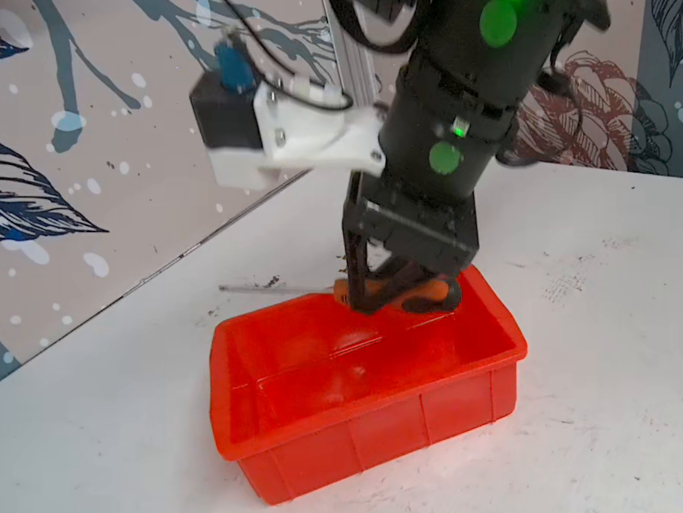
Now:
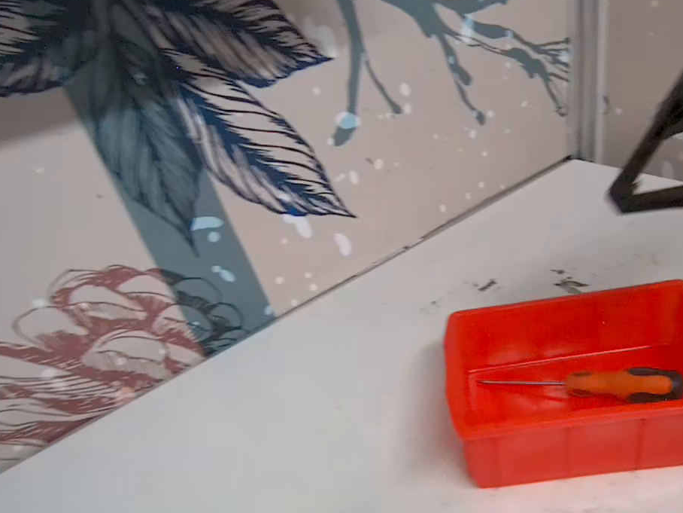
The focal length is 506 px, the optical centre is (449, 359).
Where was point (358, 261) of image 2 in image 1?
[122, 281]
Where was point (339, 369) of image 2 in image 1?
[101, 409]
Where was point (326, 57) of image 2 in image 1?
[17, 48]
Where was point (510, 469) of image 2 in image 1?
[297, 477]
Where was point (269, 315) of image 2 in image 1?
[11, 363]
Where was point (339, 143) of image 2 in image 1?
[63, 149]
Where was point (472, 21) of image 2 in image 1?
[208, 0]
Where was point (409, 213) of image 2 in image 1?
[177, 218]
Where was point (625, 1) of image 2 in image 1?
out of view
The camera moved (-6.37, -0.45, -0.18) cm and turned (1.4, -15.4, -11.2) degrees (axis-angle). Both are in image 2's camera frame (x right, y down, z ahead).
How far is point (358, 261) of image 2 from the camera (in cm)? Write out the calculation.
In image 1: (122, 281)
Lens distortion: small
Corrected for the turn = (122, 281) rotated by (-1.4, 15.4, 11.2) degrees = (307, 260)
Disparity in x = 307 - 358 = -51 px
Pixels from centre = 307 - 449 = -142 px
Depth = (focal length * move right - pixels from centre * move ahead) / disparity = (506 * (-6.37) - (-142) * (-0.18)) / (-51) = (-3223.22 - 25.56) / (-51) = -3248.78 / (-51) = 63.7 cm
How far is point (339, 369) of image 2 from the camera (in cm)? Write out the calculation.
In image 1: (101, 409)
Lens distortion: small
Corrected for the turn = (101, 409) rotated by (-1.4, 15.4, 11.2) degrees = (269, 367)
Disparity in x = 269 - 339 = -70 px
Pixels from centre = 269 - 449 = -180 px
Depth = (focal length * move right - pixels from centre * move ahead) / disparity = (506 * (-6.37) - (-180) * (-0.18)) / (-70) = (-3223.22 - 32.4) / (-70) = -3255.62 / (-70) = 46.5 cm
